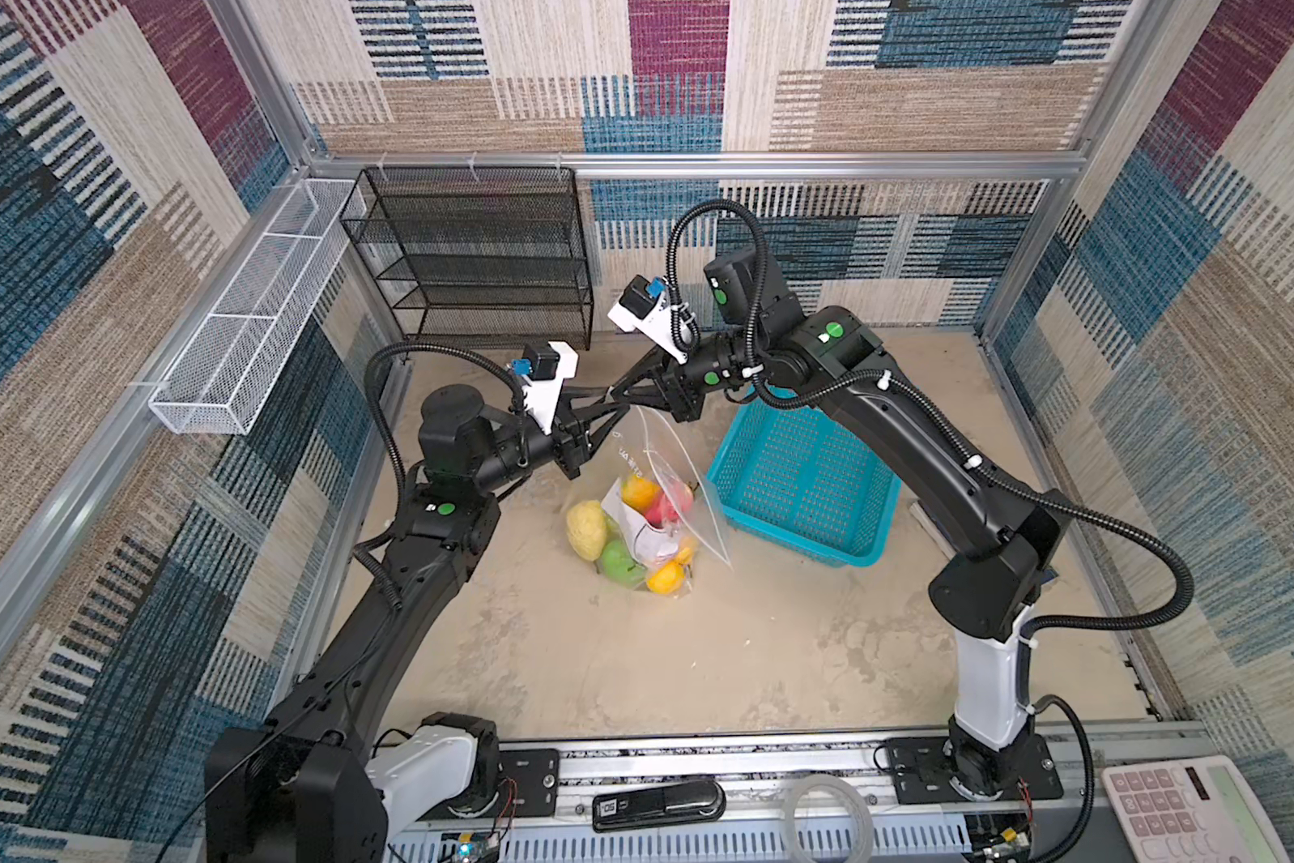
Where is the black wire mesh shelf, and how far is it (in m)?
(449, 249), 1.106 m
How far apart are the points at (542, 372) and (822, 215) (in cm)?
66.8
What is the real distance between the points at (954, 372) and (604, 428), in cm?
78.1
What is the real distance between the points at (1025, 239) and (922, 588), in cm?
64.2
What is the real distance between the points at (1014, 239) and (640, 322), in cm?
84.1
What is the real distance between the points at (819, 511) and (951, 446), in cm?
51.0
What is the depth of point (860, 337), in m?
0.541
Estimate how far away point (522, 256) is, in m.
1.121
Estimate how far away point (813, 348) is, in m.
0.525
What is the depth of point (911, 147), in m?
0.966
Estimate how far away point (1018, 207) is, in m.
1.057
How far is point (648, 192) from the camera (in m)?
1.027
